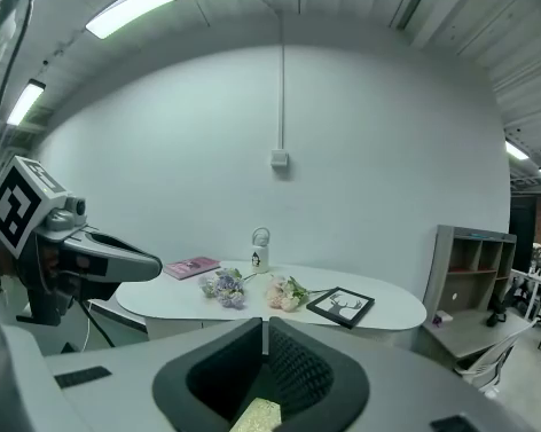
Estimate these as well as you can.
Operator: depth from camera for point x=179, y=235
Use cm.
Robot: Around 101.1 cm
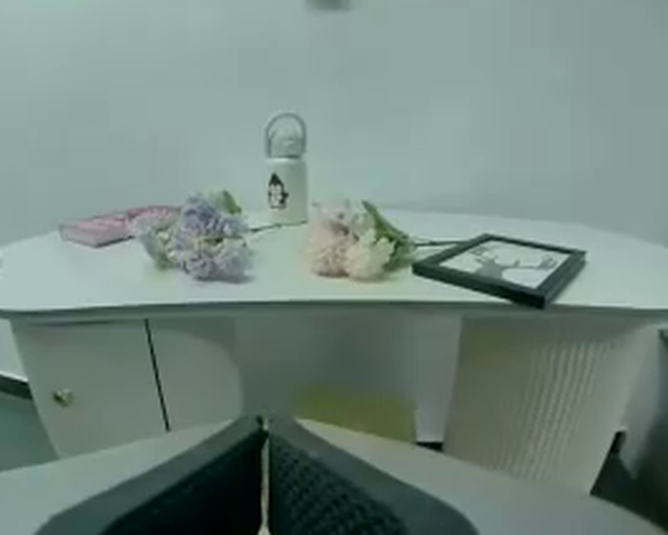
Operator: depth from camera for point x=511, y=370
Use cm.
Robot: Around 49.7 cm
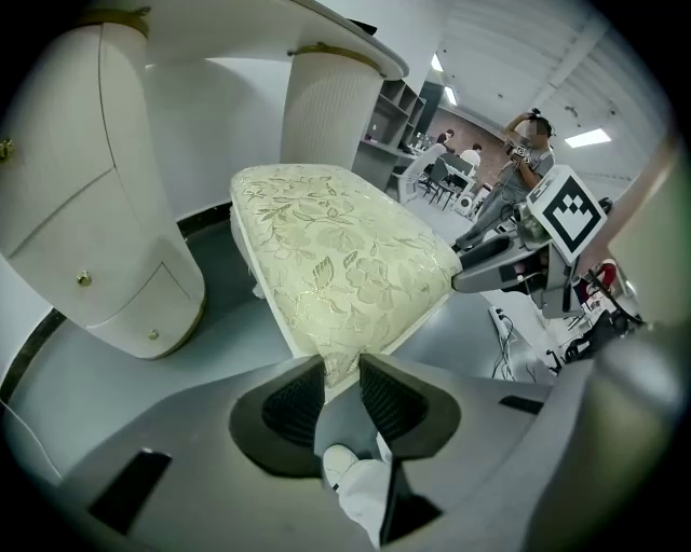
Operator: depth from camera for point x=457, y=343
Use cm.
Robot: Around 61.9 cm
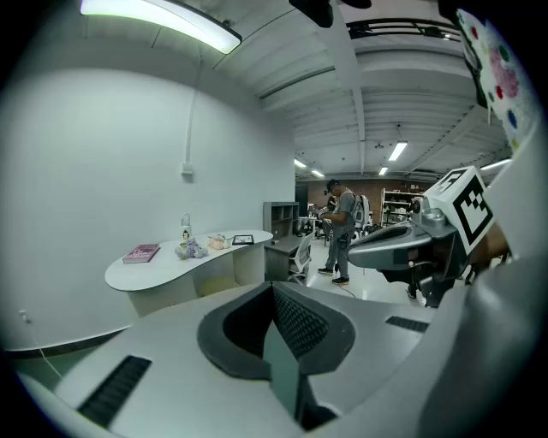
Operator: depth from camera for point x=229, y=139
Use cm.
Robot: Around 120.8 cm
